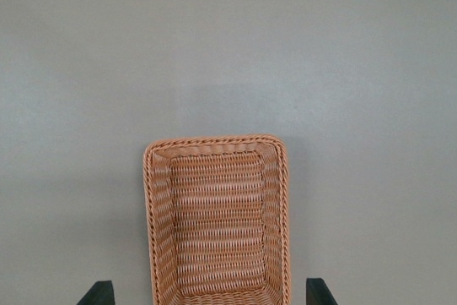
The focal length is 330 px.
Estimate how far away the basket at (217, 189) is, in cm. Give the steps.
True span ~ 24.0 cm
Edge pixels: (150, 235), (288, 227)
Span in pixels = sqrt((288 - 150)**2 + (235 - 227)**2) = 138 px
Depth = focal length * true span / span in pixels = 330 * 24.0 / 138 = 57.4 cm
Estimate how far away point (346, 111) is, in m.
0.61
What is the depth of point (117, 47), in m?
0.59
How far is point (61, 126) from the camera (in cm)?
60.1
